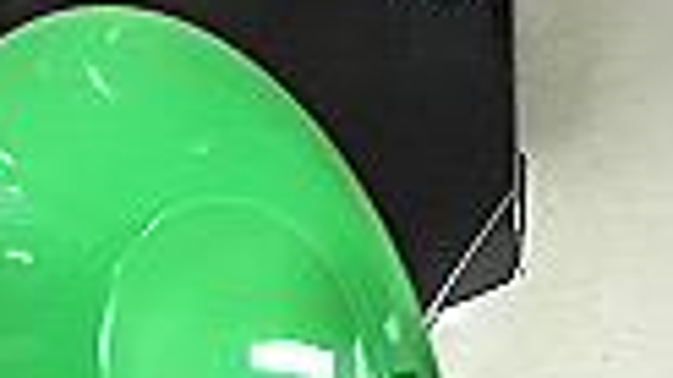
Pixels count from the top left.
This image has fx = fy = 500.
**Question:** Check whether the distance from the camera to the small bright green plastic bowl at column 117, row 243 exceeds 10 centimeters.
**Answer:** Yes

**Question:** Can you tell me whether the spot at column 517, row 238 or the spot at column 128, row 73 is closer to the camera?
**Answer:** Between the spot at column 128, row 73 and the spot at column 517, row 238, the nearer to the camera turns out to be the spot at column 128, row 73.

**Question:** Between the spot at column 183, row 8 and the spot at column 533, row 41, what's closest to the camera?
**Answer:** Out of the spot at column 183, row 8 and the spot at column 533, row 41, closest to the camera is the spot at column 183, row 8.

**Question:** Would you say the spot at column 51, row 167 sits under 40 centimeters away from the camera?
**Answer:** Yes

**Question:** Please tell me the depth of the spot at column 51, row 150 as seen from the camera.
**Answer:** The camera sees the spot at column 51, row 150 at a depth of 17.4 centimeters.

**Question:** Estimate the distance between the camera and the spot at column 216, row 260.
**Answer:** In this image, the depth of the spot at column 216, row 260 is roughly 17.4 centimeters.

**Question:** Please determine how far apart the small bright green plastic bowl at column 117, row 243 and the spot at column 216, row 260 are.
**Answer:** The 3D distance between the small bright green plastic bowl at column 117, row 243 and the spot at column 216, row 260 comes to 4.0 centimeters.

**Question:** Distance, the spot at column 51, row 167 to the spot at column 533, row 41?
**Answer:** distance from the spot at column 51, row 167 to the spot at column 533, row 41 is roughly 65.0 centimeters

